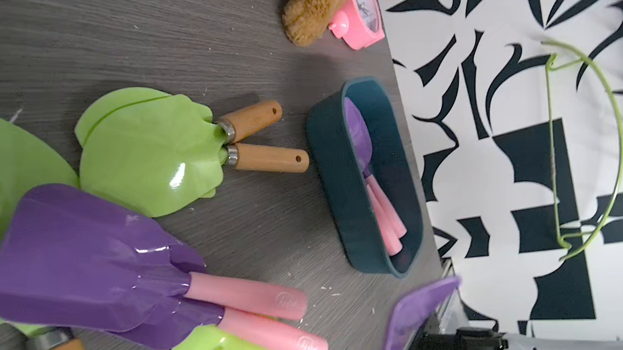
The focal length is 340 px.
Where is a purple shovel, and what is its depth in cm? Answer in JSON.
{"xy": [89, 267], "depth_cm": 18.1}
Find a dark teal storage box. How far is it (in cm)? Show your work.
Position in the image: (331, 146)
Edges: (340, 90), (394, 275)
Span in the image = sqrt((394 - 340)^2 + (275 - 90)^2) = 193 px
Real span ≈ 21.1 cm
Distance = focal length * real span / span in the image = 340 * 21.1 / 193 = 37.2 cm
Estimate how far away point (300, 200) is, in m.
0.384
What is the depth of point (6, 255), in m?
0.154
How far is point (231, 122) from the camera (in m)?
0.281
